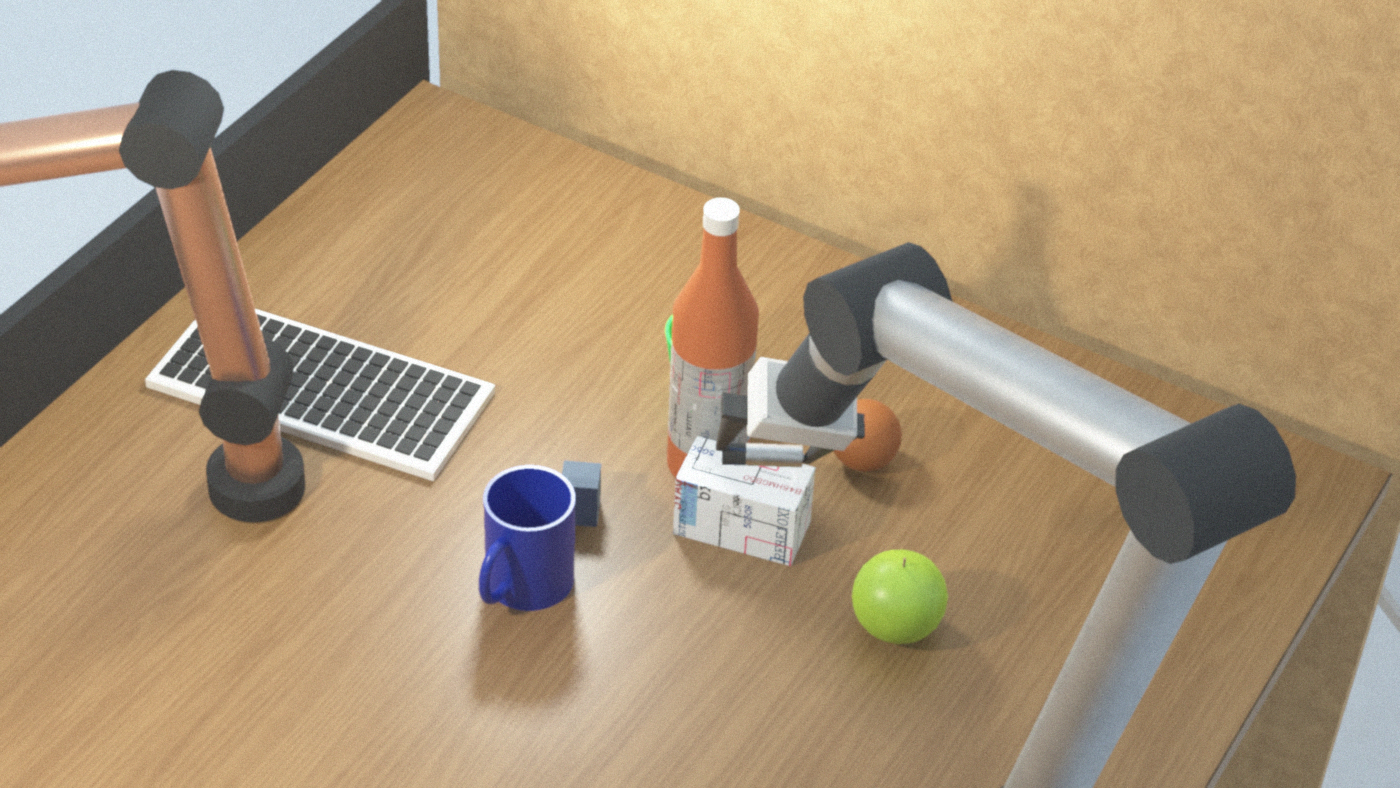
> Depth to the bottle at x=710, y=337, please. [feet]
7.8
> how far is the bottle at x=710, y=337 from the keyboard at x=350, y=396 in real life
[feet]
1.3
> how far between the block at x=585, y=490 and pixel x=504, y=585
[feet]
0.4
